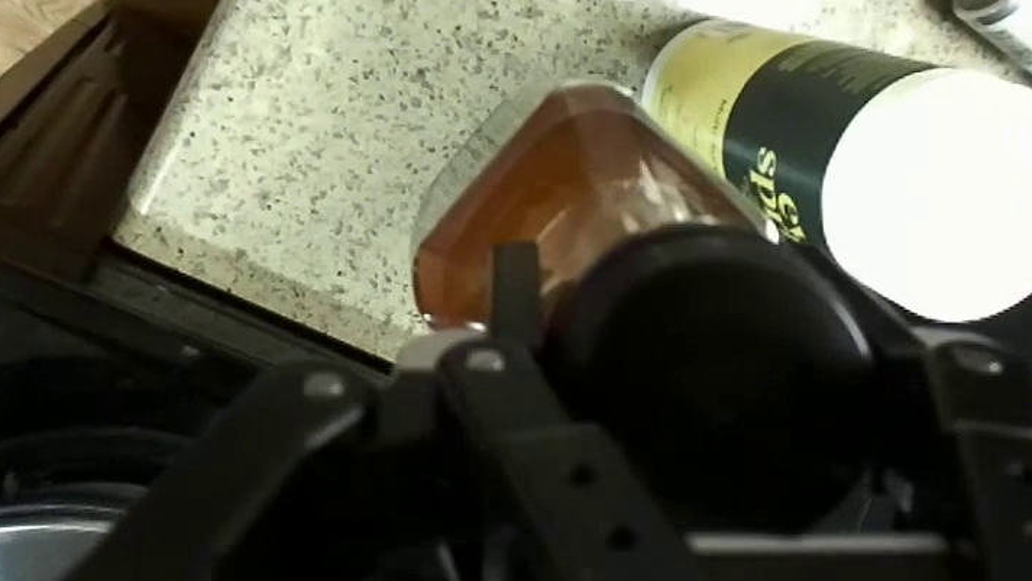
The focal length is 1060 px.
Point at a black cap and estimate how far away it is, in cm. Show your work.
Position in the image: (705, 367)
Edge pixels: (609, 254), (844, 488)
Size in pixels = √((844 − 609)² + (488 − 254)²) = 332 px
True size ≈ 4.3 cm
Depth = focal length × true size / size in pixels = 1060 × 4.3 / 332 = 13.7 cm
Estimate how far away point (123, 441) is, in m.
0.474
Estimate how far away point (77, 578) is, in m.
0.091
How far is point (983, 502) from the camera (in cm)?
9.4
